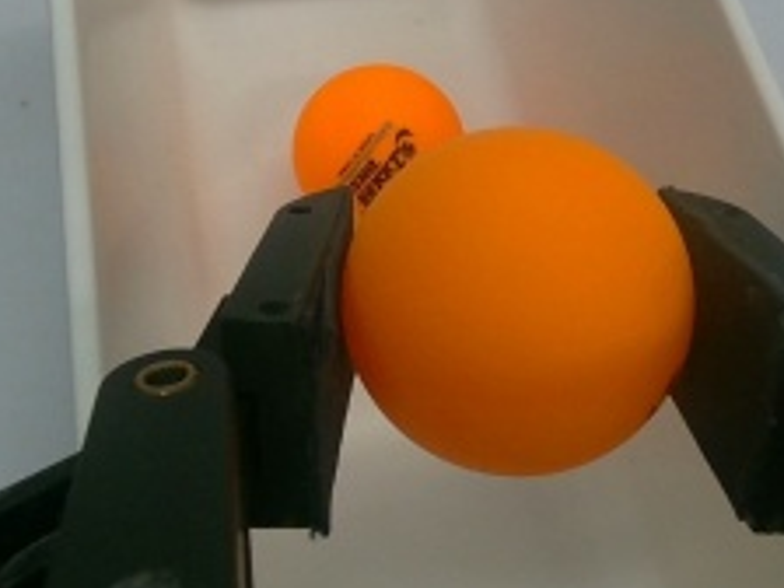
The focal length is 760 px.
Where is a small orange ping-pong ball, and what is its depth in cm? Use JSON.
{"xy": [379, 113], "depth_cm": 16.4}
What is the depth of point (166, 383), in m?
0.074
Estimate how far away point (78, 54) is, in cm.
9.9
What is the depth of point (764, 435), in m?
0.076
